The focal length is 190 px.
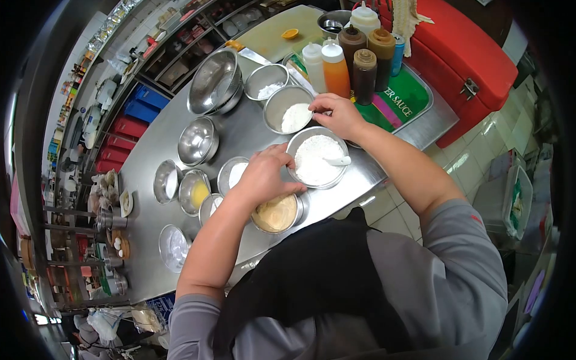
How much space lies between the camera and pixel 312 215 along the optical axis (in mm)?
494

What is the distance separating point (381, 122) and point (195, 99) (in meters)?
0.639

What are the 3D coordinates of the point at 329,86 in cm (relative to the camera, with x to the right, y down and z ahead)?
(11.3, -25.2, 44.7)

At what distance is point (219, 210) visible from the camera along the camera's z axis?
31.8 cm

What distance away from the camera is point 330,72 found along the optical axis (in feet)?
1.292

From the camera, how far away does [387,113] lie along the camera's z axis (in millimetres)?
454

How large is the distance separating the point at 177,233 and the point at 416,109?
2.954 ft

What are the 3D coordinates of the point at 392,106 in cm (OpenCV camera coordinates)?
(30.2, -21.3, 44.7)

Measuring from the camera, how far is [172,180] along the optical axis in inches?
25.04

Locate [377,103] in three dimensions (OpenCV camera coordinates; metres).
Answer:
(0.262, -0.223, 0.466)

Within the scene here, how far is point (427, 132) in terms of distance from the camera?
16.05 inches

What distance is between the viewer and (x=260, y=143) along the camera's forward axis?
0.578 meters

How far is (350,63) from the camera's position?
1.154ft

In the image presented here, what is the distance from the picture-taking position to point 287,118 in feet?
1.736

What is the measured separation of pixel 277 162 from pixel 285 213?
5.90 inches

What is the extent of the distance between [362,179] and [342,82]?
0.962 feet

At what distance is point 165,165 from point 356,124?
26.27 inches
